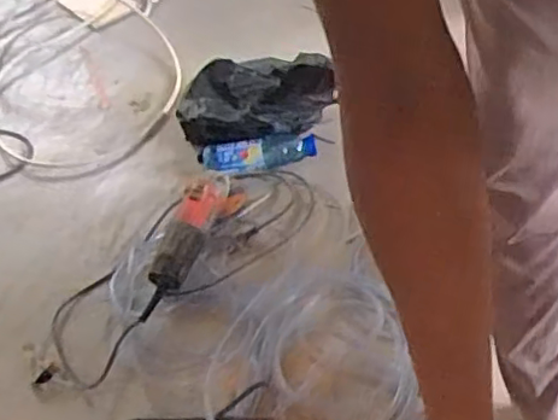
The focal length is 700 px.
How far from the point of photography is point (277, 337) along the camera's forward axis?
1081 mm

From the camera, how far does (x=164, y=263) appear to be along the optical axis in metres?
1.196

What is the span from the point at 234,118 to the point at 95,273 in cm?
36.6

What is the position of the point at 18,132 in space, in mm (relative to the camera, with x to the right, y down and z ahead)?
(-576, -178, 1693)

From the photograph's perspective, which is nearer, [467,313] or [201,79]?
[467,313]

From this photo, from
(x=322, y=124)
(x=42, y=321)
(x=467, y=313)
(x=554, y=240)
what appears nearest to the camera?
(x=467, y=313)

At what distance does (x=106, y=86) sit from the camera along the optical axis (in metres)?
1.783

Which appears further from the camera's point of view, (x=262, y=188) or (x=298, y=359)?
(x=262, y=188)

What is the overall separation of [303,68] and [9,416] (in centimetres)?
79.0

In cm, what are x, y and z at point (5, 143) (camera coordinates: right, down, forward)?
(-59.5, -15.1, 167.0)

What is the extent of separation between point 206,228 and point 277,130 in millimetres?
254

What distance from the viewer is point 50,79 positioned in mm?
1834

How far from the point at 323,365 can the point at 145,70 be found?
1.037m

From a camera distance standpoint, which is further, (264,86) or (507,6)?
(264,86)

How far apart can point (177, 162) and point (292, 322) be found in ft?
1.636

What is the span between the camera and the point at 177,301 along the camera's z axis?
3.828 ft

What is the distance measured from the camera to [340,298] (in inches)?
43.40

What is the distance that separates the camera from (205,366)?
1.072 metres

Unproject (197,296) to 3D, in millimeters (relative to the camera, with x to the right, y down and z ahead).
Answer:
(-128, 139, 1173)

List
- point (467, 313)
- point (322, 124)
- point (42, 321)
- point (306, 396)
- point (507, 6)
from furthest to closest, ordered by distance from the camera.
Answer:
point (322, 124)
point (42, 321)
point (306, 396)
point (507, 6)
point (467, 313)

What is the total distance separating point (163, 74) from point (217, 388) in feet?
3.165

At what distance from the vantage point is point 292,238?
123.7cm

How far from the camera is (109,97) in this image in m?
1.752
